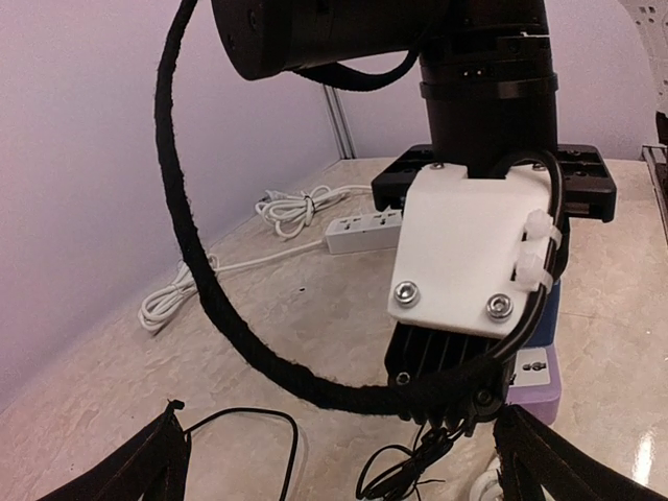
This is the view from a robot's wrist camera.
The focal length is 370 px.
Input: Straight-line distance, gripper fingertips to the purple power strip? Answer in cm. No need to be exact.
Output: 18 centimeters.
